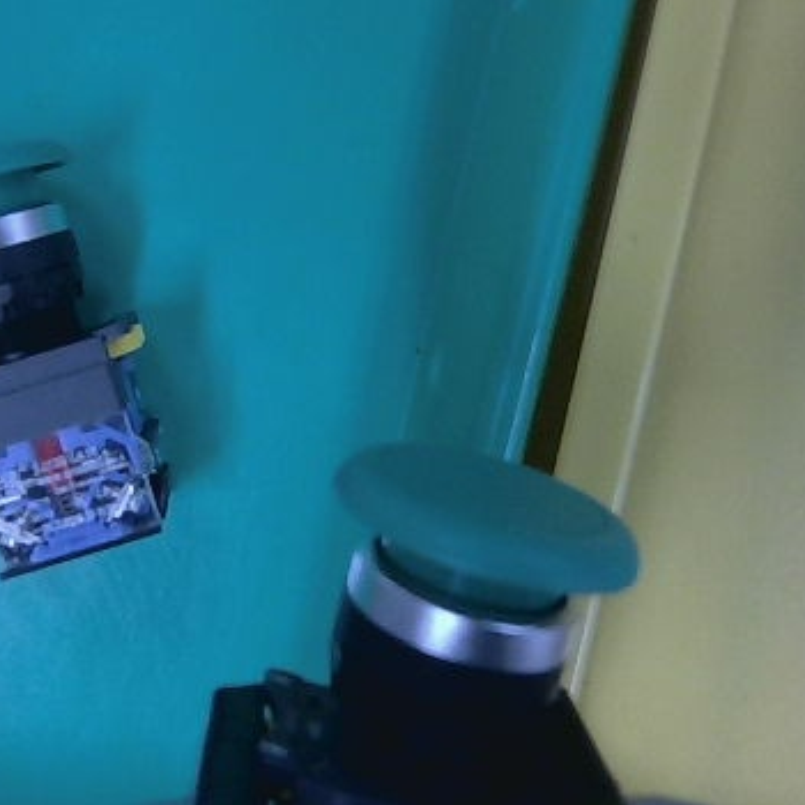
Operator: Estimate the sideways and vertical offset of the shallow green plastic tray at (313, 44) from the gripper's line of sight. Reply in plain English.
Robot: 1.1 cm left and 11.5 cm up to line up with the shallow green plastic tray.
Operator: Suppose you drive the end effector forward by 4.8 cm. Would you still come up short of the shallow green plastic tray? Yes or no?
Robot: Yes.
